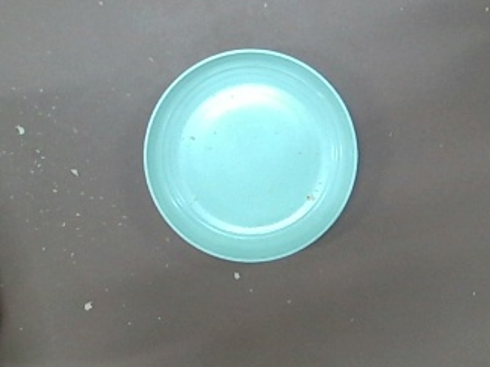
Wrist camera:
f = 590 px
Does the blue plate at <251, 144> have a width larger than 400 millimeters?
Answer:
no
